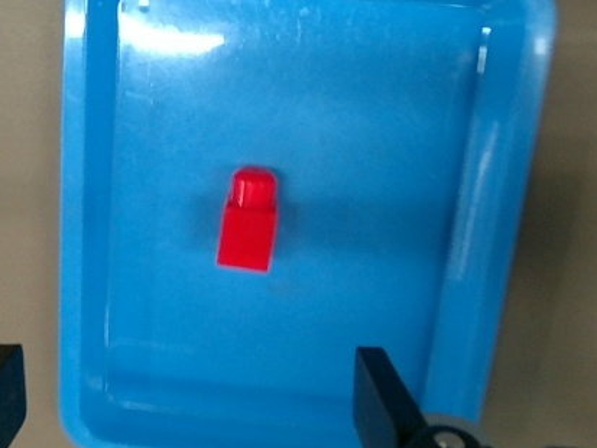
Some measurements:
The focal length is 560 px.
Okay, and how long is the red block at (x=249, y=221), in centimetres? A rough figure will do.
6

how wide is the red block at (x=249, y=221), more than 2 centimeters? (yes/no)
Yes.

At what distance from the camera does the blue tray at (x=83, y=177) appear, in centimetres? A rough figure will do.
33

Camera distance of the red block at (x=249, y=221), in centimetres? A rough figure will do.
32

